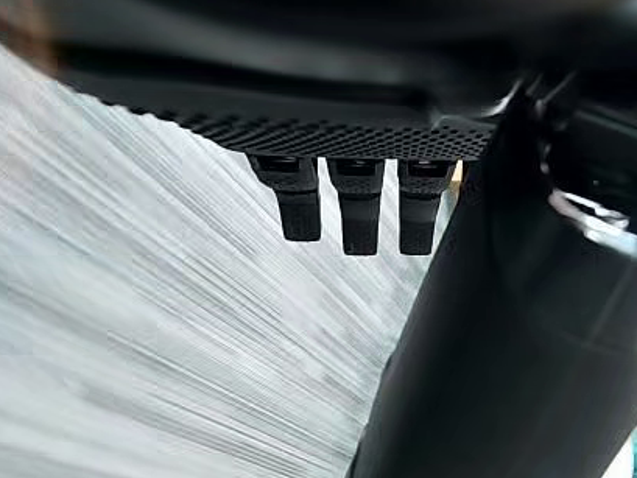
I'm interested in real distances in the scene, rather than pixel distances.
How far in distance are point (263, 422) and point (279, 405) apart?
36mm

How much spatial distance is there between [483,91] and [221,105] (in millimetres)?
36

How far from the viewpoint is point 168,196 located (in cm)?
65.5

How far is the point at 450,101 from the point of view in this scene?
0.196ft

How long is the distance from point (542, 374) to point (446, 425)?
0.68 inches

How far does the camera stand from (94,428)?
25.12 inches

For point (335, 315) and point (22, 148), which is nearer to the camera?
point (22, 148)

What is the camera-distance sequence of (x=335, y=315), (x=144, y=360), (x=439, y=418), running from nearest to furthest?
1. (x=439, y=418)
2. (x=144, y=360)
3. (x=335, y=315)

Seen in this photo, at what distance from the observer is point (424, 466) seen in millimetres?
70

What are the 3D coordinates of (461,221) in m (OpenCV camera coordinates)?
(0.020, -0.002, 0.064)

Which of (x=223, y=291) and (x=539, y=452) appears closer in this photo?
(x=539, y=452)

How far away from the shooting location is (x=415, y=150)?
90mm

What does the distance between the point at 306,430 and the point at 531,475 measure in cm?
88.5

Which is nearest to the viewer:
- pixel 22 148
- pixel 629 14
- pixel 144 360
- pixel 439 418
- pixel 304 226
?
pixel 629 14

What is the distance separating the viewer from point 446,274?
0.06 metres

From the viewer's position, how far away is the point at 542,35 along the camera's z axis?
0.05m

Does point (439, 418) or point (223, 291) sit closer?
point (439, 418)

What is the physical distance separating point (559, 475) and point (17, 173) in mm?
596

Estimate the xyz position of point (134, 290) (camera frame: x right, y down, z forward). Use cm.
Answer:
(-22.5, 6.5, 64.5)

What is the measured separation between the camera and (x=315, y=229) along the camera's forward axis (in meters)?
0.20

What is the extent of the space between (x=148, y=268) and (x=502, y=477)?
2.086ft

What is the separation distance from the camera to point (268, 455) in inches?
33.02

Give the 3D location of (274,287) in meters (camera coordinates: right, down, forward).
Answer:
(-0.068, 0.079, 0.795)
